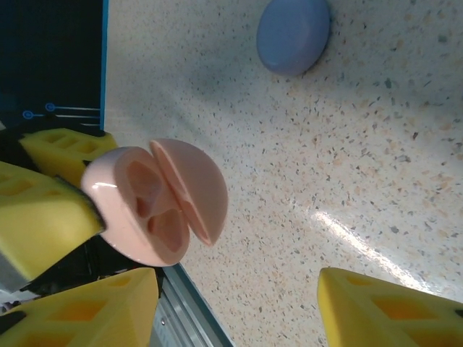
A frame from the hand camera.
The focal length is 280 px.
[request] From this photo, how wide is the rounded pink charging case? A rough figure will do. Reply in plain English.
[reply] Something like 2 inches.
